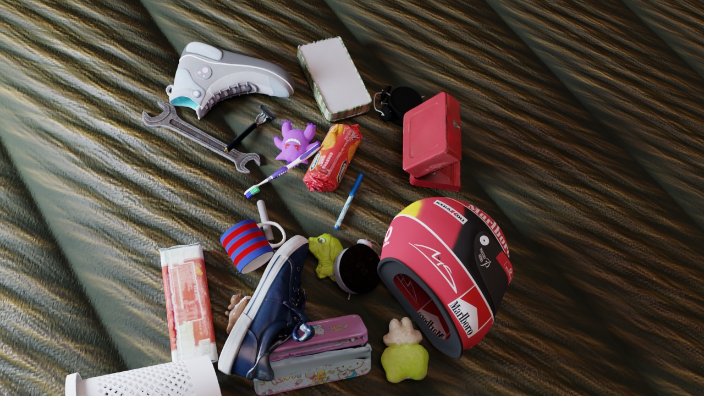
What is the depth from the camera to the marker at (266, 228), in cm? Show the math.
Edge pixels: (259, 199), (270, 242)
Actual span parallel to the image plane ≈ 8.8 cm
Span in pixels = √((270 − 259)² + (242 − 199)²) = 44 px
Focal length ≈ 500 px
Depth = focal length × actual span ÷ span in pixels = 500 × 8.8 ÷ 44 = 100.0 cm
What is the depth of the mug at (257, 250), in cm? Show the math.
Edge pixels: (230, 258), (282, 227)
Actual span parallel to the image plane ≈ 11.6 cm
Span in pixels = √((282 − 230)² + (258 − 227)²) = 61 px
Depth = focal length × actual span ÷ span in pixels = 500 × 11.6 ÷ 61 = 95.1 cm
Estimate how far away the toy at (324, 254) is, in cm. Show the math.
Edge pixels: (325, 233), (325, 278)
Actual span parallel to the image plane ≈ 8.9 cm
Span in pixels = 278 − 233 = 45 px
Depth = focal length × actual span ÷ span in pixels = 500 × 8.9 ÷ 45 = 98.9 cm
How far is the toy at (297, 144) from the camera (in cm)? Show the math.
Edge pixels: (287, 120), (287, 164)
Actual span parallel to the image plane ≈ 9.4 cm
Span in pixels = 164 − 120 = 44 px
Depth = focal length × actual span ÷ span in pixels = 500 × 9.4 ÷ 44 = 106.8 cm
